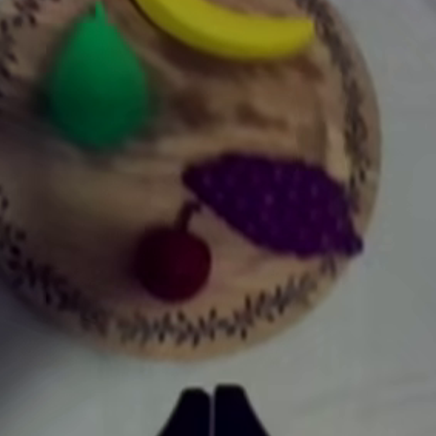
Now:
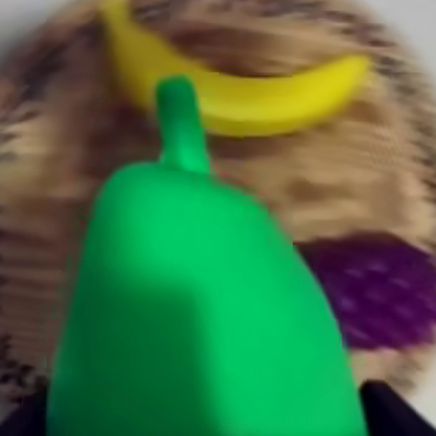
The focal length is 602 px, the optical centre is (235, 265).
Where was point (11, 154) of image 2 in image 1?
[32, 20]
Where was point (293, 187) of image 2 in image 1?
[241, 109]
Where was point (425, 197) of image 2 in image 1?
[345, 148]
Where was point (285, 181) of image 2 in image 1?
[236, 102]
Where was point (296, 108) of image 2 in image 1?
[257, 40]
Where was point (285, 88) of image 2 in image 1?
[252, 24]
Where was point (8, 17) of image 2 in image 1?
out of view
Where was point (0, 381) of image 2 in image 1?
out of view
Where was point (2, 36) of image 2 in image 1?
out of view
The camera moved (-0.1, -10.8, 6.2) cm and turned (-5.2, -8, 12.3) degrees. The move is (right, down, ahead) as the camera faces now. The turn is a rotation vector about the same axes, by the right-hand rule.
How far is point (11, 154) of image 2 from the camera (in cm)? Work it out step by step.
Match in image 1: (32, 20)
Lens distortion: too large to triangulate
Estimated depth ≈ 29.1 cm
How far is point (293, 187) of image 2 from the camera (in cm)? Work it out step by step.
Match in image 1: (241, 109)
Lens distortion: too large to triangulate
Estimated depth ≈ 33.5 cm
